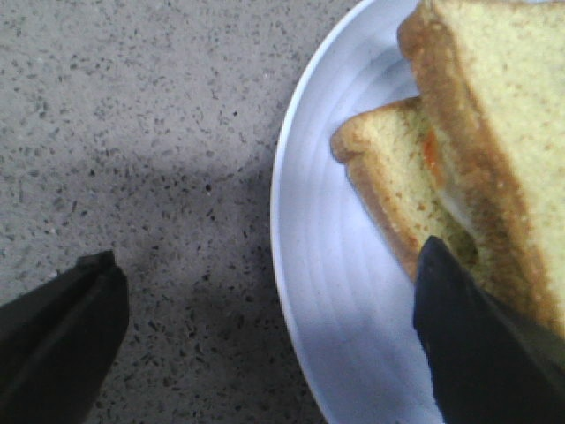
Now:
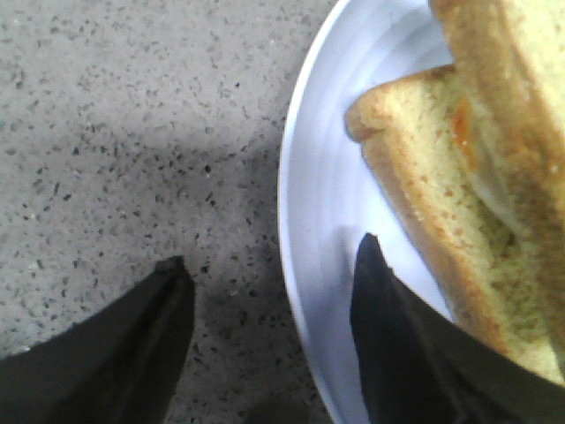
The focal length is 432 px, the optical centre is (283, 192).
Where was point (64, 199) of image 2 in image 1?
[81, 215]
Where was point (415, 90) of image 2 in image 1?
[390, 118]
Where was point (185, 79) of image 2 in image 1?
[189, 108]
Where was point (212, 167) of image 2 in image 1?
[212, 186]
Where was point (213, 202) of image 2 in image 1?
[213, 217]
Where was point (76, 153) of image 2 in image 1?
[92, 174]
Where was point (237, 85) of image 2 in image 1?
[235, 113]
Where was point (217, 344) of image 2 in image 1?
[217, 344]
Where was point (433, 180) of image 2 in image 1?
[407, 196]
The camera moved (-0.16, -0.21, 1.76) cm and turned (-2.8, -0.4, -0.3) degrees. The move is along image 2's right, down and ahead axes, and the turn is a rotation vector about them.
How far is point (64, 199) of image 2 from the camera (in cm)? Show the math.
In image 1: (81, 215)
Lens distortion: small
Without the rotation = (81, 215) rotated by (2.8, 0.4, 0.3) degrees = (85, 193)
Disparity in x = 85 - 64 = 21 px
Pixels from centre = 85 - 283 = -198 px
Depth = (focal length × move right - pixels from centre × move ahead) / disparity = (432 × (-0.16) - (-198) × 1.76) / 21 = (-69.12 - (-348.48)) / 21 = 279.36 / 21 = 13.3 cm
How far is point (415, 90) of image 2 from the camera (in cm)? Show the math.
In image 1: (390, 118)
Lens distortion: small
Without the rotation = (390, 118) rotated by (2.8, 0.4, 0.3) degrees = (395, 96)
Disparity in x = 395 - 415 = -20 px
Pixels from centre = 395 - 283 = 112 px
Depth = (focal length × move right - pixels from centre × move ahead) / disparity = (432 × (-0.16) - 112 × 1.76) / (-20) = (-69.12 - 197.12) / (-20) = -266.24 / (-20) = 13.3 cm
